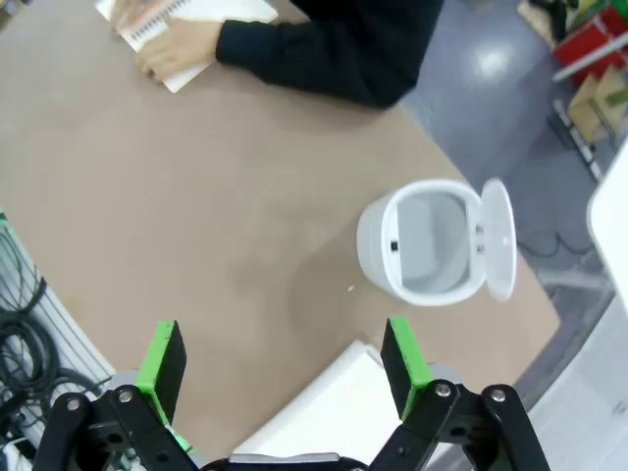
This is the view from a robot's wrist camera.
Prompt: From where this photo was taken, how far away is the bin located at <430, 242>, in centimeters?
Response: The depth is 48.0 cm.

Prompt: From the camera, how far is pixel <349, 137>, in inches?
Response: Pixel <349, 137> sits about 19.6 in away.

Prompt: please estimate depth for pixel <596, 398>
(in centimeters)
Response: 113.5 cm or so.

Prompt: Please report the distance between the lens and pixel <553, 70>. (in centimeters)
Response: Estimated at 143.0 cm.

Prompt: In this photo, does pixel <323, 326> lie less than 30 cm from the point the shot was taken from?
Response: no

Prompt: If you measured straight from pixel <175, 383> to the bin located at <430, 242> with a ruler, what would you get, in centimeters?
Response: 42.3 cm or so.

